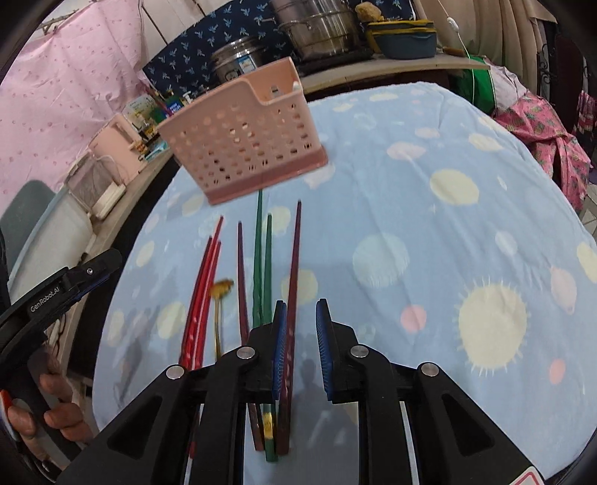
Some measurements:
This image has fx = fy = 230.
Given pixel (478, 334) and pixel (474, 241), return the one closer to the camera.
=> pixel (478, 334)
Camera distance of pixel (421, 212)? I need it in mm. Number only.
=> 185
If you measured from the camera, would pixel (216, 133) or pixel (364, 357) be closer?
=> pixel (364, 357)
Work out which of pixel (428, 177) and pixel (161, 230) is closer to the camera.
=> pixel (428, 177)
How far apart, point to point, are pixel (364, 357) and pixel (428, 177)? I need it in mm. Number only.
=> 206
